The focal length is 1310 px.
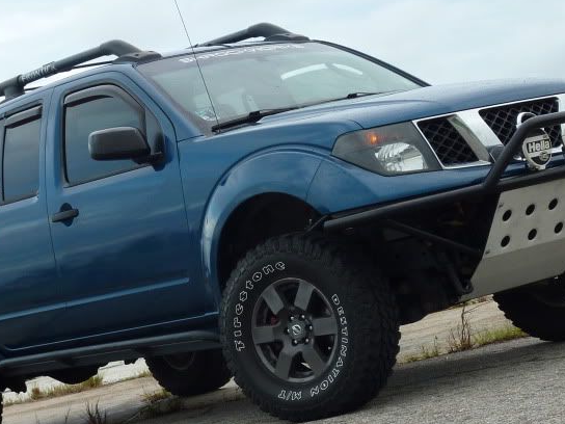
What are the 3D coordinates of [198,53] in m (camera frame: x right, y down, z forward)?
(-0.46, -0.87, 7.23)

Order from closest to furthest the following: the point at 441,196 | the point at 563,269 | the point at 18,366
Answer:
1. the point at 441,196
2. the point at 563,269
3. the point at 18,366

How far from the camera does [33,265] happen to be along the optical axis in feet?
24.0

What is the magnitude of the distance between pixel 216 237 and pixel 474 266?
1234 mm

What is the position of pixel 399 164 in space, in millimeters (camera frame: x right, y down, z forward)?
(496, -200, 5555)

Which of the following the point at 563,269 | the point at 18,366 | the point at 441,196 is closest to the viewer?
the point at 441,196

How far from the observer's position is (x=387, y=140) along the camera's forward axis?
18.3ft

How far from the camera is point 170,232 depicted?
6490mm

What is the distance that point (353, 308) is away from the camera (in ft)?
18.3

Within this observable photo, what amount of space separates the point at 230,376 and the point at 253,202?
333 centimetres

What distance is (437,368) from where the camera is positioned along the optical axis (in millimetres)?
7286

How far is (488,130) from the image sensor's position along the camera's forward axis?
5718 millimetres

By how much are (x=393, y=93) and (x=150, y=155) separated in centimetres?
128

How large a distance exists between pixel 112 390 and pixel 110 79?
16.8 ft

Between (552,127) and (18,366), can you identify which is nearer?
(552,127)

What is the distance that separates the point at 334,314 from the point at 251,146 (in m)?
0.91

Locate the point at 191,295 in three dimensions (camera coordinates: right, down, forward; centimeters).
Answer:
(-45, 42, 651)

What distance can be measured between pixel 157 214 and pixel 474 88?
1.69 m

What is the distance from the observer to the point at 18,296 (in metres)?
7.47

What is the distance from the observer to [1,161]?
25.4ft

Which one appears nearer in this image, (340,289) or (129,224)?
(340,289)

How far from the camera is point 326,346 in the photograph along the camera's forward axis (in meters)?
5.90

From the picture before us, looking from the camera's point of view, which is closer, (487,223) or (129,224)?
(487,223)
